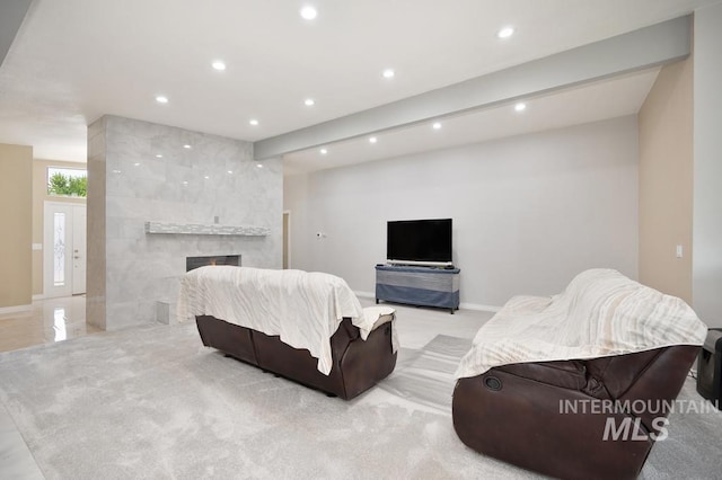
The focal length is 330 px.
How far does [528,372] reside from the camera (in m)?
1.59

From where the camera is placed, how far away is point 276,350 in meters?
2.66

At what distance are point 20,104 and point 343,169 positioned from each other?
5.09 meters

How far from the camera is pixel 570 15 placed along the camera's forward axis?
254 centimetres

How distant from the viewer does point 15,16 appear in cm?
224

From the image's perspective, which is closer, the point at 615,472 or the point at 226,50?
the point at 615,472

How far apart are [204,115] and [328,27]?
2.75 m

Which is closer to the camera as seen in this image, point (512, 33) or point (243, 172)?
point (512, 33)

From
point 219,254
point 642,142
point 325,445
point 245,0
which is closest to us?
point 325,445

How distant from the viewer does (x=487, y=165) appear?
559cm

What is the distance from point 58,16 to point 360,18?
2.33m

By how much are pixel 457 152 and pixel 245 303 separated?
4.64m

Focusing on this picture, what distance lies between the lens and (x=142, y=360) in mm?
3301

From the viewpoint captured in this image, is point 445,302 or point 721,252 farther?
point 445,302

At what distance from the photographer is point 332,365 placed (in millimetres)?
2289

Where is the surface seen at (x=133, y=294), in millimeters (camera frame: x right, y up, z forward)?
(-3281, -790, 4738)

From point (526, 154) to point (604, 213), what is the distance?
1409 millimetres

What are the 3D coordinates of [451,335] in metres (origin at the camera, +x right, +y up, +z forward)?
(1.15, -1.20, 4.15)

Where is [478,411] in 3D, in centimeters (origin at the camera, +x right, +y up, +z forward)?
(62, -90, 172)

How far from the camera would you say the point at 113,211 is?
180 inches

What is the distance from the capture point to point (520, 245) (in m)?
5.31

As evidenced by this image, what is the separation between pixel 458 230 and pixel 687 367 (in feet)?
15.2

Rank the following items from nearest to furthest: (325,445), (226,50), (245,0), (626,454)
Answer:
(626,454) → (325,445) → (245,0) → (226,50)
